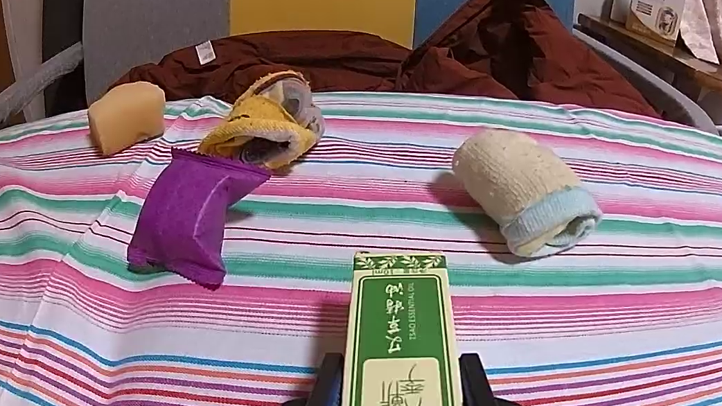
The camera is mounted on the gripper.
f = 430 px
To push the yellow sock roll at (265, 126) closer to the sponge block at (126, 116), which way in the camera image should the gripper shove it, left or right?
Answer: left
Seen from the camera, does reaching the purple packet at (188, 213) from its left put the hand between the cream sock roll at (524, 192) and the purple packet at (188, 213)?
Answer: no
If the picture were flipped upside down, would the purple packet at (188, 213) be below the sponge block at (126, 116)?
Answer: no
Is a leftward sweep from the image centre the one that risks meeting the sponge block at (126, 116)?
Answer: yes
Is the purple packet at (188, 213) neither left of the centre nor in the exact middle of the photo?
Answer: no
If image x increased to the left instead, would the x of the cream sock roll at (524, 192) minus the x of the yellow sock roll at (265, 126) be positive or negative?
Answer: negative
